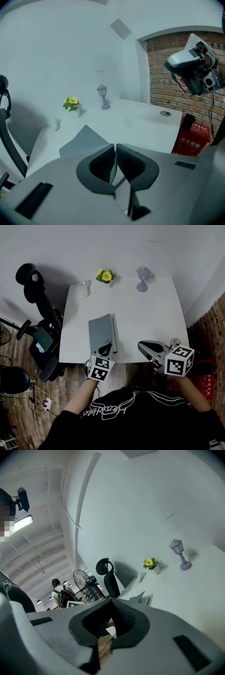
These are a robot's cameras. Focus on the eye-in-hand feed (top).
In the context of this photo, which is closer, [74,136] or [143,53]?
[74,136]

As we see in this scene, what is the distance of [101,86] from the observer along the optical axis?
44.3 centimetres

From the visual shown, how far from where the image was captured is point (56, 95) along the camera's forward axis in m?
0.386

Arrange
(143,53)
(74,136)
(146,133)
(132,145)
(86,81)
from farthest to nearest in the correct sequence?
(143,53) > (86,81) > (74,136) > (146,133) > (132,145)

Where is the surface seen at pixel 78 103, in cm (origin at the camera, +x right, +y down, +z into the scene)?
(-22.6, -5.9, 40.4)

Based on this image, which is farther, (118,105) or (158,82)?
(158,82)

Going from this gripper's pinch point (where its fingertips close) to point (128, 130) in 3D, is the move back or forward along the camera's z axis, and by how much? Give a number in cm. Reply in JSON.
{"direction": "forward", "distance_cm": 15.5}

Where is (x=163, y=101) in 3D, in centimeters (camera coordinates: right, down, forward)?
(61.1, -13.3, 66.8)

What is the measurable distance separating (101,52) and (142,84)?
534mm

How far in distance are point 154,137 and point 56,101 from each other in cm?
61.0

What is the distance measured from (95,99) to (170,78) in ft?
2.599

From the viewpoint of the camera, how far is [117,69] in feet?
2.009

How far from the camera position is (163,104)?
0.684 metres

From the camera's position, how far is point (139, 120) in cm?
31.5

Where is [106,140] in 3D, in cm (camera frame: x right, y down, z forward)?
(-2.2, 10.3, 23.4)

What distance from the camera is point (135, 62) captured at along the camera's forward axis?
579 millimetres

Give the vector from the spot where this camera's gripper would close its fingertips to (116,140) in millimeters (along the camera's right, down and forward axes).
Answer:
(5, 48, 117)

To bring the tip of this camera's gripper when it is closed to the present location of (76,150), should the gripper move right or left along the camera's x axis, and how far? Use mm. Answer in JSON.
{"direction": "left", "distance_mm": 131}

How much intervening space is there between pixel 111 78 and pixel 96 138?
57.5 centimetres

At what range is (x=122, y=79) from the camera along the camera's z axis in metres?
0.684

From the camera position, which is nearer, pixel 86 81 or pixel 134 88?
pixel 86 81

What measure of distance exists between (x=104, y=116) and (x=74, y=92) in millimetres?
301

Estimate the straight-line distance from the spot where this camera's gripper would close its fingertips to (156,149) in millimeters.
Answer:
147

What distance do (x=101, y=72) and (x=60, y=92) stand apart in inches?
14.79

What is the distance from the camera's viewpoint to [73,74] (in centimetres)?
41.2

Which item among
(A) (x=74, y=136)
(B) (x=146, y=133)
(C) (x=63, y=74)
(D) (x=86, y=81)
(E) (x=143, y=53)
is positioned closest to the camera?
(B) (x=146, y=133)

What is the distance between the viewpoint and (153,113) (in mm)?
344
